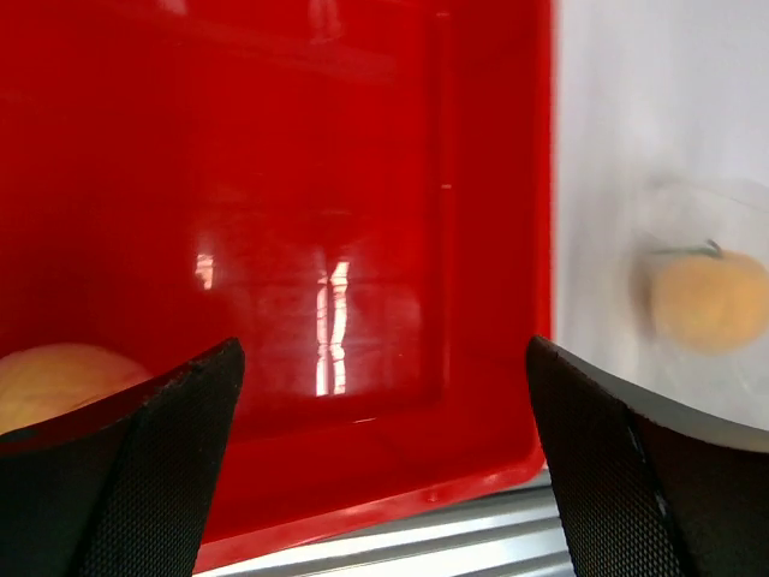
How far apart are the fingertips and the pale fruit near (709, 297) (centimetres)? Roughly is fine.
It measures 33 centimetres.
